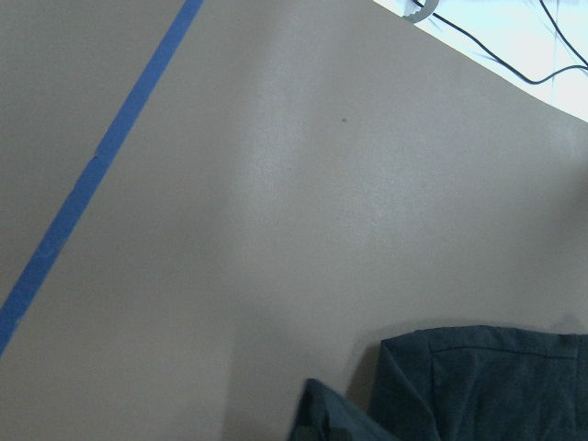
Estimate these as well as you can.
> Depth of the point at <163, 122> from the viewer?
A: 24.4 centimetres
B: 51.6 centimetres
A
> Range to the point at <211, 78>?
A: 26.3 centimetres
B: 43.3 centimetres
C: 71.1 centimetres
A
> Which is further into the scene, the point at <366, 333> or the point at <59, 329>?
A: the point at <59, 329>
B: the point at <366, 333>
B
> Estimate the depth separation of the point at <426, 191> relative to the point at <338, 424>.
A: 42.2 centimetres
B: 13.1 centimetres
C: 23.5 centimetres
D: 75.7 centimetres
B
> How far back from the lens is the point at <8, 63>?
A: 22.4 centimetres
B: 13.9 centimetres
A
